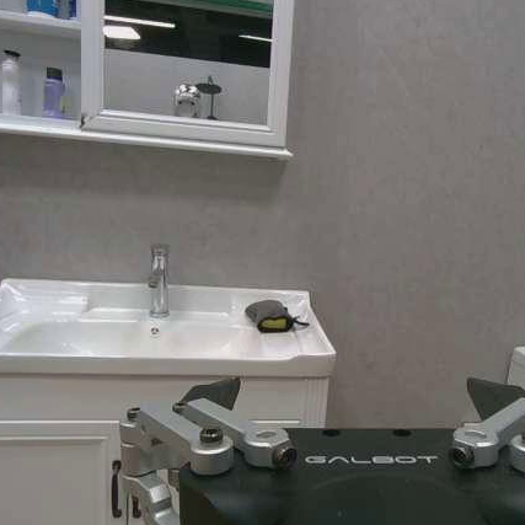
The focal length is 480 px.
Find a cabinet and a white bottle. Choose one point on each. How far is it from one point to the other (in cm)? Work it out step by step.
Cabinet: pixel (282, 52), depth ≈ 116.2 cm
White bottle: pixel (10, 82), depth ≈ 111.5 cm
Gap in the image plane ≈ 64.0 cm
Depth gap = 116.2 − 111.5 = 4.7 cm
Total distance = √(gap in the image plane² + depth gap²) = √(64.0² + 4.7²) = 64.2 cm
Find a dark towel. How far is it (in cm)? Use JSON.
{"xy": [271, 314], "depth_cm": 120.0}
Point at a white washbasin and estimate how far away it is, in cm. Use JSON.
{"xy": [17, 335], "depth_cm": 108.9}
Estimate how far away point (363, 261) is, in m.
1.41
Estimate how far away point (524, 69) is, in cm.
139.6
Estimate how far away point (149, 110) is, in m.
1.17
